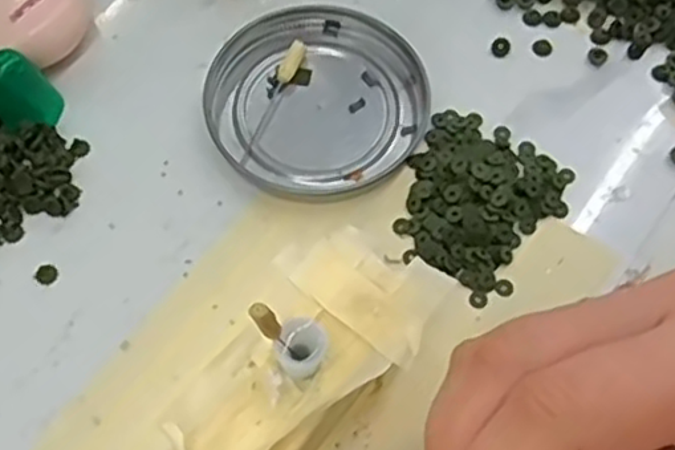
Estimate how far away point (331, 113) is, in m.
0.29
